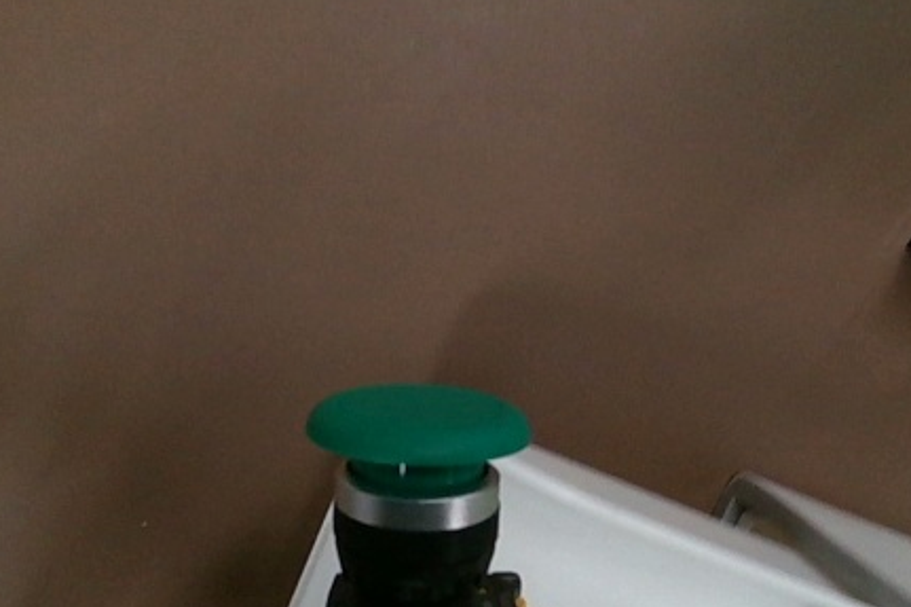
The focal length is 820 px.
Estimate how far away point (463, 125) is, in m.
0.367
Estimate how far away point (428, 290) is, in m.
0.384
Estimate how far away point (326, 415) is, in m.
0.139
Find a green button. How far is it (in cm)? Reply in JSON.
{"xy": [413, 440], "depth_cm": 13.1}
